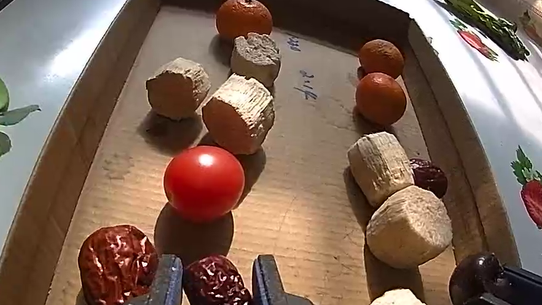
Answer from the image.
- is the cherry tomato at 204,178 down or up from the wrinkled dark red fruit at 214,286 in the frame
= up
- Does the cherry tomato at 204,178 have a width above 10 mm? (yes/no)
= Yes.
